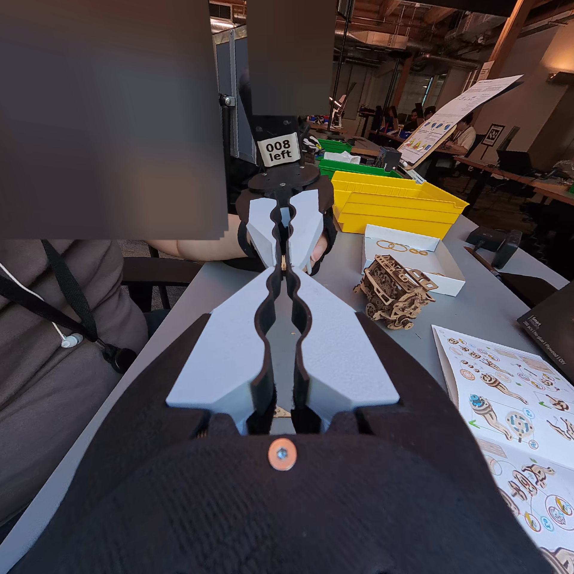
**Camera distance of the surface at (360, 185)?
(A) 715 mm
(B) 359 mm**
A

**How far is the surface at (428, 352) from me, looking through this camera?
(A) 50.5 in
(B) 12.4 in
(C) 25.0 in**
B

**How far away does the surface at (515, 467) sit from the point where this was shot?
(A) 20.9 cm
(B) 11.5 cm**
A

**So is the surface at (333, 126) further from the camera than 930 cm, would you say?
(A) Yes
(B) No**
B

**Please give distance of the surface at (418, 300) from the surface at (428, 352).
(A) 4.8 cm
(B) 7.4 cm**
B

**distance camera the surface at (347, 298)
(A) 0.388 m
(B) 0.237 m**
A

